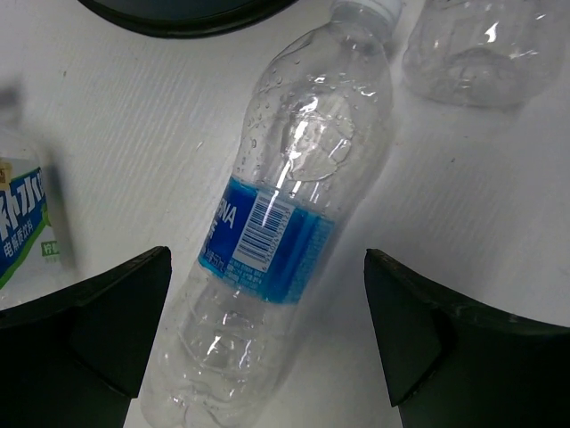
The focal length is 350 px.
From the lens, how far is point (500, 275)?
0.192m

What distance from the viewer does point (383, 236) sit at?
0.200 metres

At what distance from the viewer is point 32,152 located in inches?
9.00

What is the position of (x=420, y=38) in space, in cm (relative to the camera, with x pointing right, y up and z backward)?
(7.9, 9.9, -19.2)

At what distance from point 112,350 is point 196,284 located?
11.6cm

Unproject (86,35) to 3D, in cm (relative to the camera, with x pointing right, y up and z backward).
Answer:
(-12.2, 11.6, -22.0)

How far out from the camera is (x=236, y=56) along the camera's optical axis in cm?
20.7

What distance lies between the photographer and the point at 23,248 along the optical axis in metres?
0.192

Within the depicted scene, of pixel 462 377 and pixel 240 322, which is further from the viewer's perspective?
pixel 240 322

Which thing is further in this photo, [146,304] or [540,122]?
[540,122]

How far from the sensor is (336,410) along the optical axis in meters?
0.208

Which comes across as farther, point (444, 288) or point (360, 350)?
point (360, 350)

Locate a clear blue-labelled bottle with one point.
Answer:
(285, 224)

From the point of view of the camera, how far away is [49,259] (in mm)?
208

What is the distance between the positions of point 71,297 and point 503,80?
0.728ft

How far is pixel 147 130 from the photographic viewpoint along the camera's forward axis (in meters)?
0.217

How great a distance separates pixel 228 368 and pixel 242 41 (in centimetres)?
19.9

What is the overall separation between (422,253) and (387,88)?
94mm
